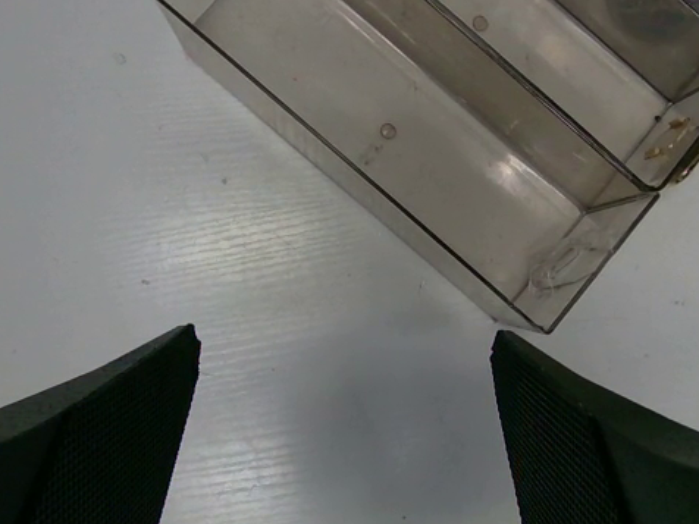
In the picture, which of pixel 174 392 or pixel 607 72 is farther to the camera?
pixel 607 72

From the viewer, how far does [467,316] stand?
0.30 m

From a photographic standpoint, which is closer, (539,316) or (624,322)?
(539,316)

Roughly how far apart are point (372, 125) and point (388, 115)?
1.0 centimetres

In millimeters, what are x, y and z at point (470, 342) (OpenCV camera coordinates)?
(64, 42, 299)

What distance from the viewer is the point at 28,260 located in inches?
11.42

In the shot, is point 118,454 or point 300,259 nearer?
point 118,454

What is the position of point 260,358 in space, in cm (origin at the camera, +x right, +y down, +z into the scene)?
(-4.5, 4.9, 29.3)

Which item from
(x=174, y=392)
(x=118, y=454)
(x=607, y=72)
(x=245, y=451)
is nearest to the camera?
(x=118, y=454)

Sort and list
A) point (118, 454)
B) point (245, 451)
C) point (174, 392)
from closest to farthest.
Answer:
point (118, 454), point (174, 392), point (245, 451)

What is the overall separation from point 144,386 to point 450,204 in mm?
214

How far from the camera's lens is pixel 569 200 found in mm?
302

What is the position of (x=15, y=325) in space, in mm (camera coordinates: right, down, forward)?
(-166, 32, 288)

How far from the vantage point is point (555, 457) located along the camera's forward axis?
0.321 feet

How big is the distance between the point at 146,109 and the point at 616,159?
229 millimetres

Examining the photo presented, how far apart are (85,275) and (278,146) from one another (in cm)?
11.7

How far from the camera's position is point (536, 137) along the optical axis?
28.3 centimetres

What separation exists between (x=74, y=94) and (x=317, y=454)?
221mm

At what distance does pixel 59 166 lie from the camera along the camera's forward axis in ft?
0.96

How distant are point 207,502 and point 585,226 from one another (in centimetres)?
23.3

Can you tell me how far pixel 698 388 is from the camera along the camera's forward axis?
304mm

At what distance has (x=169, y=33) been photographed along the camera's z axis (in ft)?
0.98

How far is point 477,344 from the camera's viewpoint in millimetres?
299
